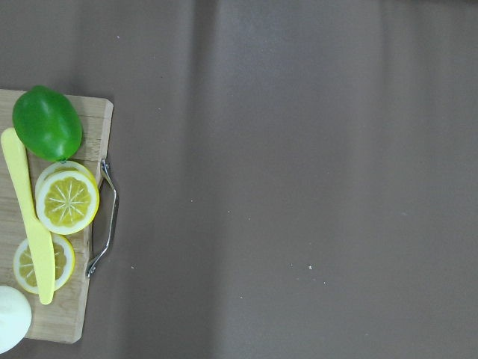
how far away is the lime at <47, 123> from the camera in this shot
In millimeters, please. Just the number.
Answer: 301
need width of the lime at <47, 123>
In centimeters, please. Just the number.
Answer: 5.4
